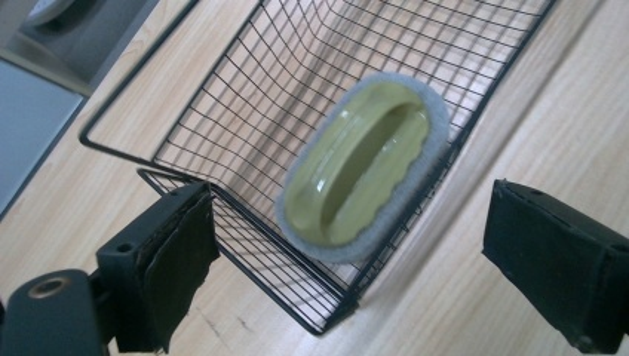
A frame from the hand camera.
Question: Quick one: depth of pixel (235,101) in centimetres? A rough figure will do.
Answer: 28 cm, roughly.

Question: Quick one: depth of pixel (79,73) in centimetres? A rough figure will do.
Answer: 134 cm, roughly.

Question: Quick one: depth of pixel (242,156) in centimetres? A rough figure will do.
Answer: 27 cm, roughly.

